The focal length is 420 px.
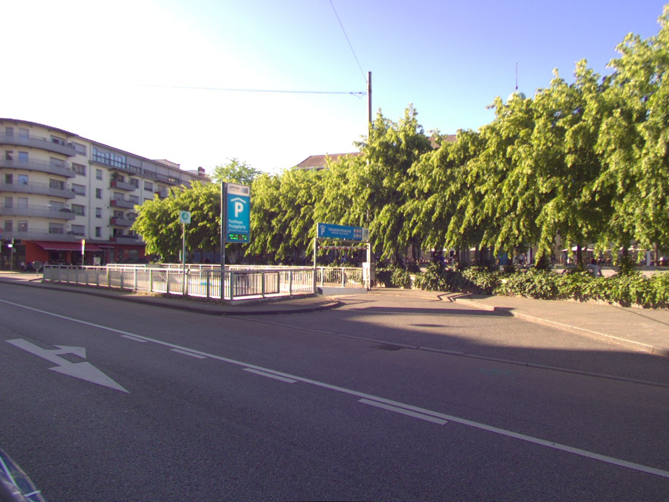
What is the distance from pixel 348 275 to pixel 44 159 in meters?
50.0

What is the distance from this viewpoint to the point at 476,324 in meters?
10.0

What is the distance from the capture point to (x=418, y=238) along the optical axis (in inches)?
754

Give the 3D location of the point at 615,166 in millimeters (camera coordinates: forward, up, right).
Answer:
(10717, 2098, 7169)

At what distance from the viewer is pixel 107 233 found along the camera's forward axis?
2498 inches

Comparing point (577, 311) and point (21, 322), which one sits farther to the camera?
point (577, 311)

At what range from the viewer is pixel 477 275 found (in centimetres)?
1665

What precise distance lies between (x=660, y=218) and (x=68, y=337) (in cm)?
1450

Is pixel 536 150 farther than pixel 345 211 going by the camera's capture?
No

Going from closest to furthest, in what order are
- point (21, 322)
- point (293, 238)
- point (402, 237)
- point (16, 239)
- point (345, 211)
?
1. point (21, 322)
2. point (402, 237)
3. point (345, 211)
4. point (293, 238)
5. point (16, 239)

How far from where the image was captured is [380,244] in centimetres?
2088

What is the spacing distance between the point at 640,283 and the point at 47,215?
200ft

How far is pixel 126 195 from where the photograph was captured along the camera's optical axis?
6734cm

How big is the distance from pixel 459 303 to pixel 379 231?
22.1ft

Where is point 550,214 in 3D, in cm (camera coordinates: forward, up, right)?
(1380, 117, 710)

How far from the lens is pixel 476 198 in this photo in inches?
623

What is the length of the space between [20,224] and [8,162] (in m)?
7.45

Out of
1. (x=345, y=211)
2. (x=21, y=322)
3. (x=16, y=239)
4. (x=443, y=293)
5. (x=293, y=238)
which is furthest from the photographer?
(x=16, y=239)

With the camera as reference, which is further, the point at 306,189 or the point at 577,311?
the point at 306,189

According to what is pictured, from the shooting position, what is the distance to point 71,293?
1965 cm

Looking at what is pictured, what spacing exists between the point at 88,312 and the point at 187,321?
12.9ft

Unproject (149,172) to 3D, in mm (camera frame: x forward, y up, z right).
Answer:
(71718, 13229, -32086)

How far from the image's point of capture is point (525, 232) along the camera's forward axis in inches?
574
